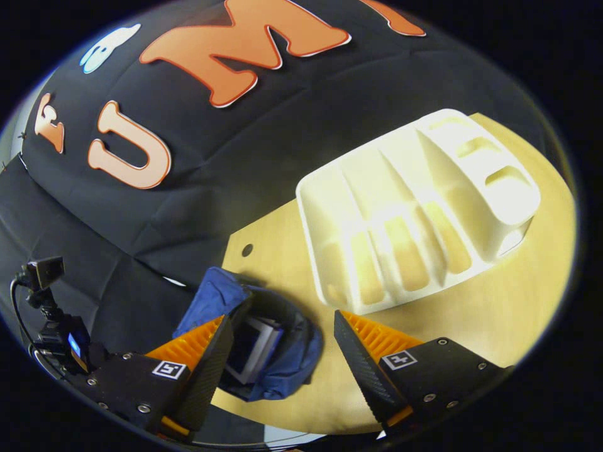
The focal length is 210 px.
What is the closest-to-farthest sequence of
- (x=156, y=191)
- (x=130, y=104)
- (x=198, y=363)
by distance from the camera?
(x=198, y=363) < (x=130, y=104) < (x=156, y=191)

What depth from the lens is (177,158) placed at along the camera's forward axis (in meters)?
0.415

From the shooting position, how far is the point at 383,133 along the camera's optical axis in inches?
16.87

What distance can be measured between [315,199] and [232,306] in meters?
0.287

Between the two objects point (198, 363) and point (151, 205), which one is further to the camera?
point (151, 205)

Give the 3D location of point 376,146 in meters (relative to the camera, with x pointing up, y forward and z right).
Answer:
(0.144, 0.285, 0.125)

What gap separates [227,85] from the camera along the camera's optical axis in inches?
11.23

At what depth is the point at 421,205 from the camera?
0.356m

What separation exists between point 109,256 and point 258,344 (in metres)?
0.710

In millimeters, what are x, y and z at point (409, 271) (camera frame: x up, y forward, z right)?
(-88, 314, 195)

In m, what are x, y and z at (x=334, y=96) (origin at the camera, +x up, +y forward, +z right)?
(0.309, 0.338, 0.081)

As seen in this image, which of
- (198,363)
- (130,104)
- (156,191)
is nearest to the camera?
(198,363)

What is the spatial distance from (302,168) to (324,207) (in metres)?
0.196

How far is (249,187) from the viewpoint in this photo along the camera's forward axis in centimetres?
55.0

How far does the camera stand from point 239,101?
0.326 m

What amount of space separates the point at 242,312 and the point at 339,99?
1.754ft

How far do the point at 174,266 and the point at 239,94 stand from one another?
0.765m

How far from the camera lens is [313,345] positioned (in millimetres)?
302

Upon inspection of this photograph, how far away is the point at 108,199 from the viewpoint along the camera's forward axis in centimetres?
44.9

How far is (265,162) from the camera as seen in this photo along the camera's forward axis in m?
0.485

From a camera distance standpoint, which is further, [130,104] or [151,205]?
[151,205]

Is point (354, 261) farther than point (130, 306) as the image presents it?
No

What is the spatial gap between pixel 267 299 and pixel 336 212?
24.8cm
